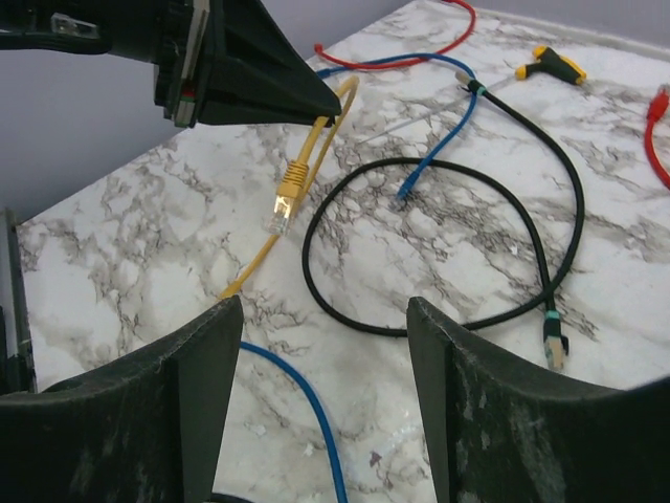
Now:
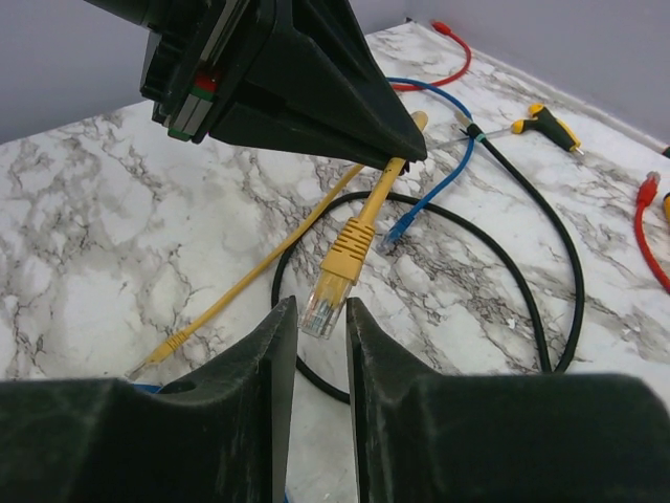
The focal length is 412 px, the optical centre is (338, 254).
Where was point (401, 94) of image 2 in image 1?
[408, 69]
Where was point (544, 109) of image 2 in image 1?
[548, 49]
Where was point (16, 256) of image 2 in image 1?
[113, 261]
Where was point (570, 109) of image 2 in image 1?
[579, 43]
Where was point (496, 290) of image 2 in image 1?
[500, 224]
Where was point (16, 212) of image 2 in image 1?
[109, 230]
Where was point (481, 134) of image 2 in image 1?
[481, 88]
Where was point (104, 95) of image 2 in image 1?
[161, 128]
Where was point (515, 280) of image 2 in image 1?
[518, 212]
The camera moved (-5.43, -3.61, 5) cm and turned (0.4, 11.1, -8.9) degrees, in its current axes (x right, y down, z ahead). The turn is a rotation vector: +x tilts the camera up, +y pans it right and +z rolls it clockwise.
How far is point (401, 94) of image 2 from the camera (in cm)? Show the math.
Match in image 1: (408, 69)
Lens distortion: small
With the camera's turn undone = (408, 69) rotated by (-0.4, -11.1, 8.9) degrees = (355, 83)
Parallax in x = 355 − 401 = -46 px
Pixels from centre = 355 − 338 = 17 px
Depth = (focal length × move right − pixels from centre × move ahead) ÷ parallax = (412 × (-5.43) − 17 × 5) ÷ (-46) = (-2237.16 − 85) ÷ (-46) = -2322.16 ÷ (-46) = 50.5 cm
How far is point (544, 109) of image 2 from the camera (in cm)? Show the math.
Match in image 1: (548, 49)
Lens distortion: small
With the camera's turn undone = (548, 49) rotated by (-0.4, -11.1, 8.9) degrees = (481, 95)
Parallax in x = 481 − 544 = -63 px
Pixels from centre = 481 − 338 = 143 px
Depth = (focal length × move right − pixels from centre × move ahead) ÷ parallax = (412 × (-5.43) − 143 × 5) ÷ (-63) = (-2237.16 − 715) ÷ (-63) = -2952.16 ÷ (-63) = 46.9 cm
